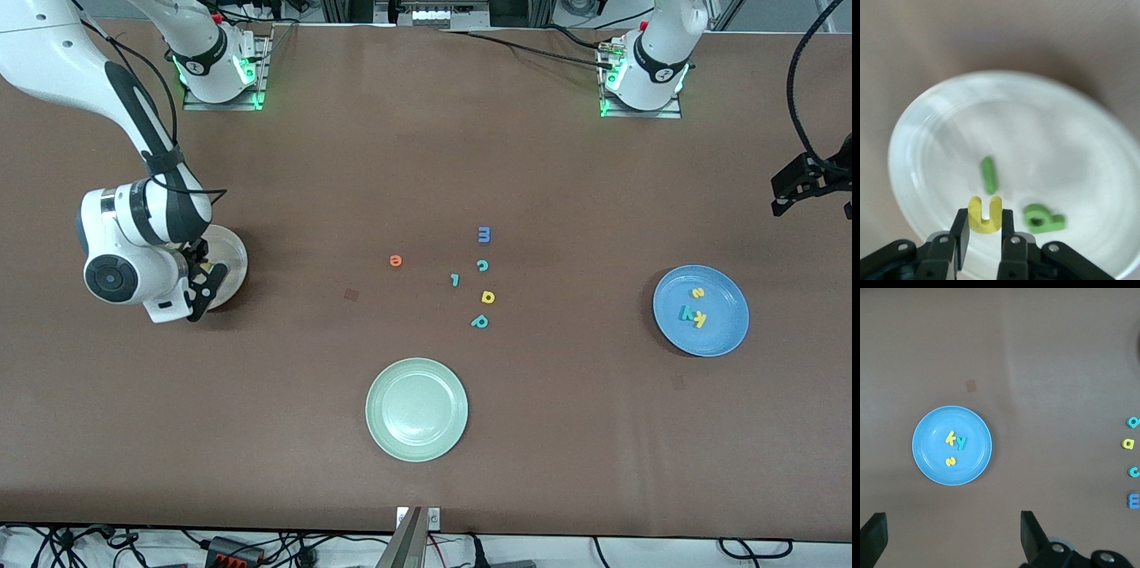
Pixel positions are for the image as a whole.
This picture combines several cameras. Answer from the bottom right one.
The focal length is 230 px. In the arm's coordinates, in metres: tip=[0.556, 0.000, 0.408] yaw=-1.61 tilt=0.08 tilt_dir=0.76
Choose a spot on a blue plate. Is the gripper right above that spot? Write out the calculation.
Blue plate: pixel (927, 452)
Going straight down, the gripper lands at: (974, 449)
Offset right in the image ≈ -0.120 m
Offset up in the image ≈ -0.006 m
Image right, in the arm's axes = (cos(yaw), sin(yaw)) = (cos(-1.61), sin(-1.61)) = (-0.039, -0.999)
Image up, in the arm's axes = (-sin(yaw), cos(yaw)) = (0.999, -0.039)
Move = offset right × image right + offset up × image up = -0.120 × (-0.039, -0.999) + (-0.006) × (0.999, -0.039) = (-0.001, 0.120) m
Goal = tip + move = (0.556, 0.000) + (-0.001, 0.120) = (0.555, 0.120) m
Distance to move = √((-0.001)² + 0.120²) = 0.120 m
Lined up (within 0.02 m)? 0.120 ≥ 0.02, so no
